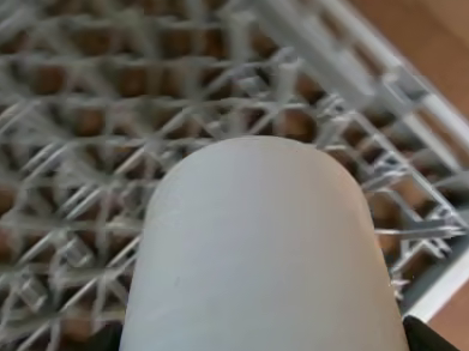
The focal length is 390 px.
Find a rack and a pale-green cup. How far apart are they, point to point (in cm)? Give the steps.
Rack: pixel (8, 179), depth ≈ 33.9 cm
Pale-green cup: pixel (259, 274), depth ≈ 7.3 cm
Gap across the image ≈ 22.1 cm
Depth gap = 33.9 - 7.3 = 26.6 cm
Distance = √(gap across the image² + depth gap²) = √(22.1² + 26.6²) = 34.6 cm
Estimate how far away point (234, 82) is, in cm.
34.9
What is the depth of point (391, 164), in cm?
34.8
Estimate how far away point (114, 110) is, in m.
0.346
